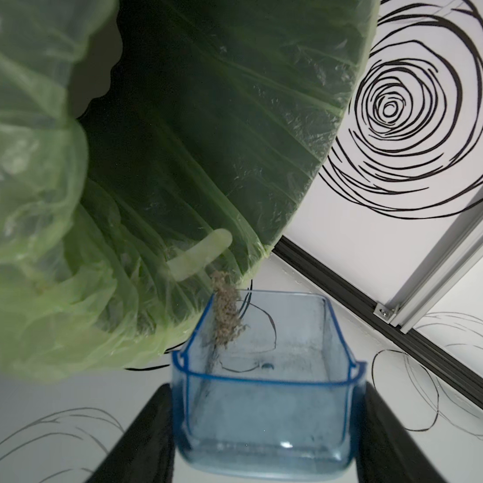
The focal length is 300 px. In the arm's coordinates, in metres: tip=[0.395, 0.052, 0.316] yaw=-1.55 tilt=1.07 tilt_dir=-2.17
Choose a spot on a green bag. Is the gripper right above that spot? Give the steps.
Green bag: pixel (47, 257)
Going straight down, the gripper lands at: (198, 339)
Offset right in the image ≈ -0.011 m
Offset up in the image ≈ 0.043 m
Image right, in the arm's axes = (cos(yaw), sin(yaw)) = (cos(-1.55), sin(-1.55)) = (0.021, -1.000)
Image up, in the arm's axes = (-sin(yaw), cos(yaw)) = (1.000, 0.021)
Move = offset right × image right + offset up × image up = -0.011 × (0.021, -1.000) + 0.043 × (1.000, 0.021) = (0.043, 0.012) m
New position = tip + move = (0.395, 0.052) + (0.043, 0.012) = (0.438, 0.064) m
Distance to move = √(0.043² + 0.012²) = 0.045 m
Lined up (within 0.02 m)? 0.045 ≥ 0.02, so no
